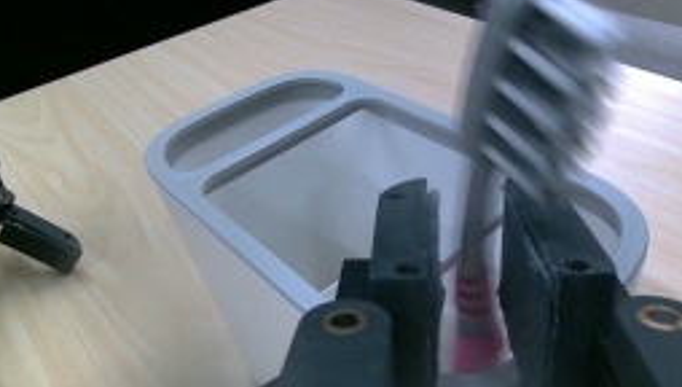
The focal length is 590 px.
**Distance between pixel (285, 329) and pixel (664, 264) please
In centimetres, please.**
~20.0 centimetres

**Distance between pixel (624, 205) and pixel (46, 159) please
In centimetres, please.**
~41.9 centimetres

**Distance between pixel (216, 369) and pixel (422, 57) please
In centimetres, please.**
~31.5 centimetres

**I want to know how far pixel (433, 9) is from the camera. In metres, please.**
I'd say 0.568 metres.

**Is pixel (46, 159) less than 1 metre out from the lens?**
yes

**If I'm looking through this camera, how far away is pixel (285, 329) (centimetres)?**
Approximately 15.1 centimetres.

